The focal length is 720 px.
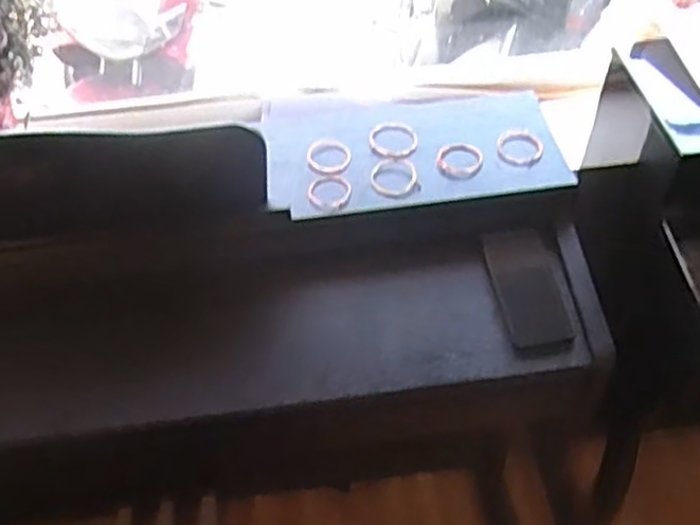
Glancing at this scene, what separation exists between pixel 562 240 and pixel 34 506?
4.251 feet

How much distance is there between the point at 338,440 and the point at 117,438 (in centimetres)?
48.9

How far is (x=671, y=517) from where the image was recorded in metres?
1.601

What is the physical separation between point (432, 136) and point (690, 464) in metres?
1.125

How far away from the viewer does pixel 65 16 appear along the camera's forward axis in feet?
7.483

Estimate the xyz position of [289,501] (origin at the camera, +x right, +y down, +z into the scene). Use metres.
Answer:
(-0.135, 0.537, 1.612)

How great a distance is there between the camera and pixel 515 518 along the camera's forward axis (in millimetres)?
1541

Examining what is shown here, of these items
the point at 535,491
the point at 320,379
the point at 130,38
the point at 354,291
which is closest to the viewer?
the point at 320,379

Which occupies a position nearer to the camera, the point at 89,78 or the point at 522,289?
the point at 522,289

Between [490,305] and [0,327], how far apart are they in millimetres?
694

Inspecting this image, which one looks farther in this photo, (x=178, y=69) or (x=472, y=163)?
(x=178, y=69)

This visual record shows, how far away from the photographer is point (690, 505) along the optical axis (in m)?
1.612

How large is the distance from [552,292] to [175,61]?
1.919 meters

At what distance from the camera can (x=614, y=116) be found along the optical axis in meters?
1.163

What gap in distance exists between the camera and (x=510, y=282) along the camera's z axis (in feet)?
3.019

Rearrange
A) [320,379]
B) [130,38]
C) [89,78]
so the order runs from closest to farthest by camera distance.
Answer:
[320,379]
[130,38]
[89,78]

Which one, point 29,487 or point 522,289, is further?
point 29,487

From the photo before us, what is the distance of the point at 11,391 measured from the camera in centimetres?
103.6

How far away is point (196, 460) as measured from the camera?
5.222 feet

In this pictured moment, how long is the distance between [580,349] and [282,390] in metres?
0.366

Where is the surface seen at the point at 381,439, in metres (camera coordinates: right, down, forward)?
(0.073, 0.404, 1.637)

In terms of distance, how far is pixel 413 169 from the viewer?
3.174 ft

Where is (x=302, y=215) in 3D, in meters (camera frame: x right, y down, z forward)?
(-0.062, -0.061, 0.930)
